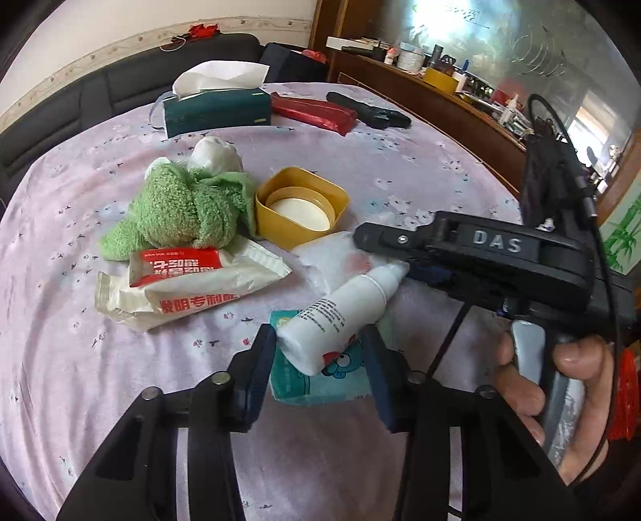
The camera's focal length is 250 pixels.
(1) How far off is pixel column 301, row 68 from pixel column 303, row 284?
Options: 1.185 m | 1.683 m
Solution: 1.185 m
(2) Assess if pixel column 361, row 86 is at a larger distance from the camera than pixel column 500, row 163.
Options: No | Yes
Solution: Yes
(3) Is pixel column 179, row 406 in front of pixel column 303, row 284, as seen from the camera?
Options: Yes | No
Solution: Yes
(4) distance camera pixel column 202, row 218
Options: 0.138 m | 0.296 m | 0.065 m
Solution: 0.138 m
